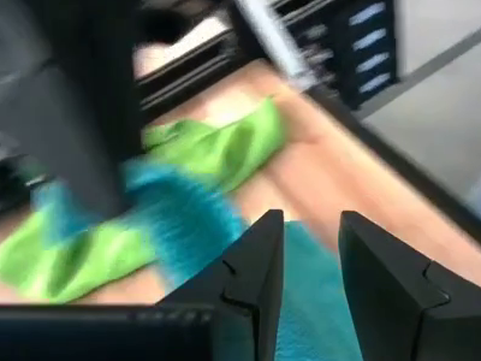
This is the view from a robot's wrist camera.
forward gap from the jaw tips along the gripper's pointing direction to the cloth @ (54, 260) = 21.8 centimeters
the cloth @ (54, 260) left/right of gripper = left
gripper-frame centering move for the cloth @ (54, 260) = left 23.0 centimeters; down 15.9 centimeters
